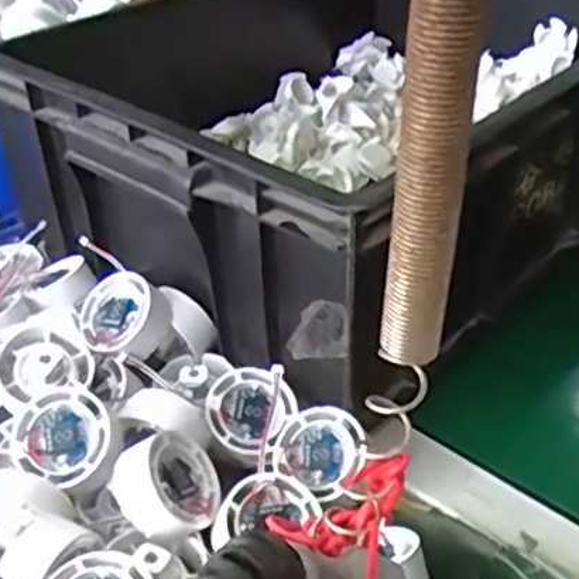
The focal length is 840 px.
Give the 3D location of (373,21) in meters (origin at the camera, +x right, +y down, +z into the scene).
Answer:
(0.088, -0.280, 0.881)

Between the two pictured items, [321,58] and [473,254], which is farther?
[321,58]

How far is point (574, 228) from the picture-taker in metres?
0.655

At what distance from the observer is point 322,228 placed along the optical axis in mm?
421

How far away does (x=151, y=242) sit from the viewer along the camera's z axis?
1.946ft

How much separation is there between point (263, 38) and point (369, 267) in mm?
466

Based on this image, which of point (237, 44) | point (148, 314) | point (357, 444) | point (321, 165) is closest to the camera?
point (357, 444)

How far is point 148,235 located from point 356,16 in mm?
406

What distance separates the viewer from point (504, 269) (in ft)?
1.921

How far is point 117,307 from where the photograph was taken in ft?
1.722

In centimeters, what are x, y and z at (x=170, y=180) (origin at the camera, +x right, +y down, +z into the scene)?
(-6.9, -6.3, 48.9)

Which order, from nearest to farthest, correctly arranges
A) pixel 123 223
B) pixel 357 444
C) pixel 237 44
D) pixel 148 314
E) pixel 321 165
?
pixel 357 444, pixel 148 314, pixel 123 223, pixel 321 165, pixel 237 44

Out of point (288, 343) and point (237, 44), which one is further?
point (237, 44)

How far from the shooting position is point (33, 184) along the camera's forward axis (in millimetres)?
628

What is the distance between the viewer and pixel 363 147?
2.277 ft

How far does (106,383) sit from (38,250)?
0.185 meters

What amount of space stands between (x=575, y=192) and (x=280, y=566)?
573 mm

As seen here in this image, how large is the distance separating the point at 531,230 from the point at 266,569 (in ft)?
1.690

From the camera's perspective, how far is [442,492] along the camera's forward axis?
470 mm

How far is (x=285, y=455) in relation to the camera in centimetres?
46.3

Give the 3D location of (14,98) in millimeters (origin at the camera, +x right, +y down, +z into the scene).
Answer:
(-189, -132, 586)

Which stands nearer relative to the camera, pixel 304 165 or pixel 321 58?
pixel 304 165

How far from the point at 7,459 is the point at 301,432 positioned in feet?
0.513
